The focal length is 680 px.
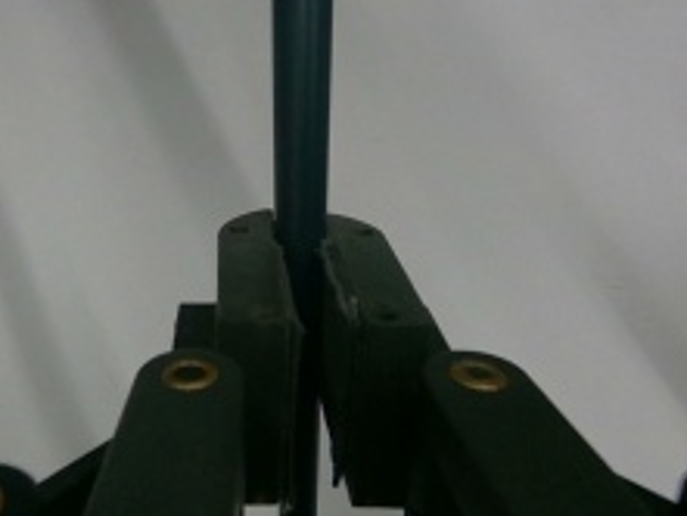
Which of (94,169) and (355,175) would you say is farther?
(355,175)

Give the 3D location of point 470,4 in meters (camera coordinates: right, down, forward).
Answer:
(0.044, -0.090, 0.246)

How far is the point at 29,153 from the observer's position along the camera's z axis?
0.168 m

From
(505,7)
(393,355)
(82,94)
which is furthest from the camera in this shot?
(505,7)

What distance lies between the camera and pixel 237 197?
0.597ft

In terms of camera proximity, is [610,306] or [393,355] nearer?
[393,355]

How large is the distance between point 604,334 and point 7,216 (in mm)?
162

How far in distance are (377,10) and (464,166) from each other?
65 mm

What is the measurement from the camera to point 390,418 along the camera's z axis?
0.251 feet

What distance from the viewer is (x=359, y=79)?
8.45 inches

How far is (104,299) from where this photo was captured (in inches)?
6.23

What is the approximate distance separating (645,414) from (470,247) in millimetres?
61

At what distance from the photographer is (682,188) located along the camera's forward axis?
23.3 cm

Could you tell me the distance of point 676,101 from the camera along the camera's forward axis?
25.2 cm

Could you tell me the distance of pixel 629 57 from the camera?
0.256 metres

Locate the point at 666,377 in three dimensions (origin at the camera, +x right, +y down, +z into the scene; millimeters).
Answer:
(85, 32, 197)

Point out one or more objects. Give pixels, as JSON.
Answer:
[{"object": "shaft", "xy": [303, 45]}]

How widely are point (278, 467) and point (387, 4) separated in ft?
0.636
